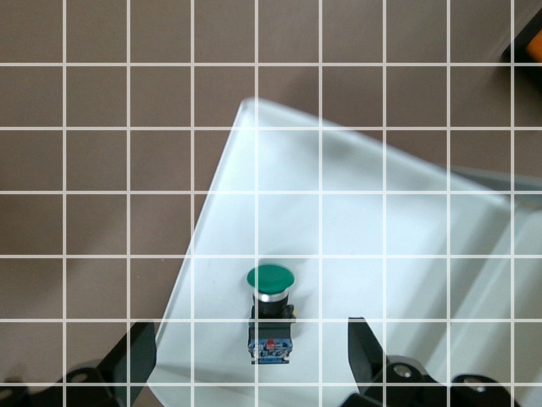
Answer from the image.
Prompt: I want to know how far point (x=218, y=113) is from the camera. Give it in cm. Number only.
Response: 32.6

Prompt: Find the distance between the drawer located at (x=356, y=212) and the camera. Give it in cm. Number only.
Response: 28.0

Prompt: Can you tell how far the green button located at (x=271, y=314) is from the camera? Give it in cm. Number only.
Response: 26.1

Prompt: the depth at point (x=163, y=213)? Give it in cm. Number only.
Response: 34.5

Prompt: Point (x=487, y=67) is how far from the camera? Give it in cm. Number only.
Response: 32.7

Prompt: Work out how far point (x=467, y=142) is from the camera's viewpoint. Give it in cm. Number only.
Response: 34.4

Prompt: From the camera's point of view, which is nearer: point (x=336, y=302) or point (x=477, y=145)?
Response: point (x=336, y=302)

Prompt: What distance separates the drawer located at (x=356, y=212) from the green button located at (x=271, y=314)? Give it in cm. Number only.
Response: 11.0

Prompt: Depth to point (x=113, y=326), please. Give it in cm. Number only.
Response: 36.9

